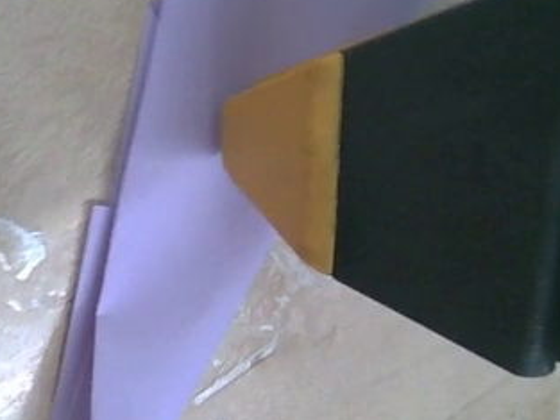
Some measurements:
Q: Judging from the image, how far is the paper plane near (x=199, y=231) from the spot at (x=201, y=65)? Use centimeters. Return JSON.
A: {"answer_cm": 3.5}
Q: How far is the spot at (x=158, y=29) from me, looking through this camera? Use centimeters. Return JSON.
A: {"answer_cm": 13.4}
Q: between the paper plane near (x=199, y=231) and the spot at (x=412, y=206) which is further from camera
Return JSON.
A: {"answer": "paper plane near (x=199, y=231)"}
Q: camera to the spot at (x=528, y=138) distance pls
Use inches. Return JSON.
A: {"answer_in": 3.9}
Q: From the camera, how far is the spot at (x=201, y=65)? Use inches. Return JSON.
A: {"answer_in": 5.6}
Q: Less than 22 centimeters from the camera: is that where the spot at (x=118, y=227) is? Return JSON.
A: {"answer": true}
